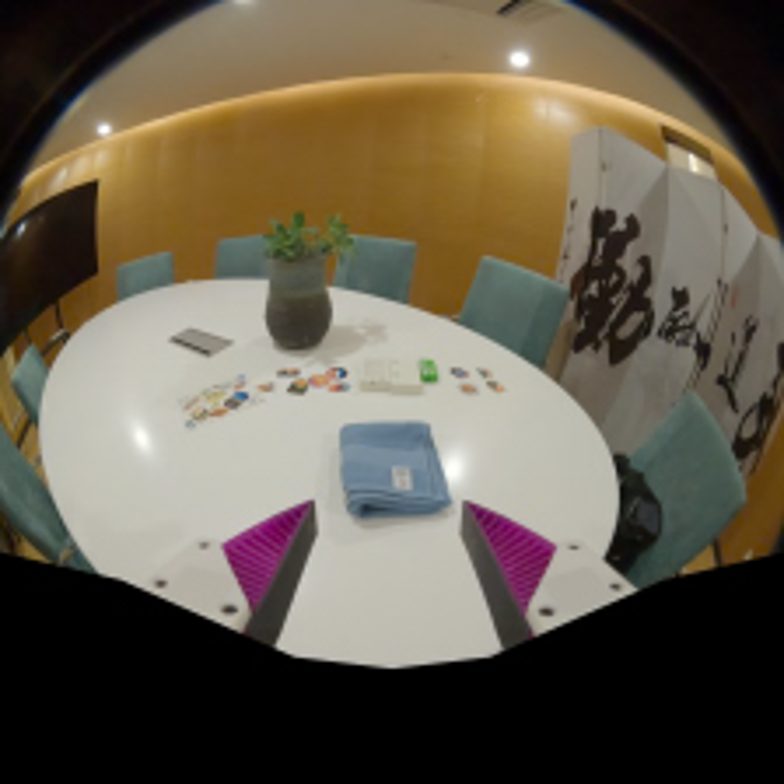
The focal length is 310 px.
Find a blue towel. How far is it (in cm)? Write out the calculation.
Location: (386, 470)
Endpoints: (341, 470), (439, 470)
Apparent size = 439 - 341 = 98 px
Physical size ≈ 16.7 cm
Distance = focal length · physical size / apparent size = 310 · 16.7 / 98 = 52.8 cm
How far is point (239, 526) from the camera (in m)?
0.410
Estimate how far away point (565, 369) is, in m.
1.421
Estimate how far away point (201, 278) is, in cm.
292.8
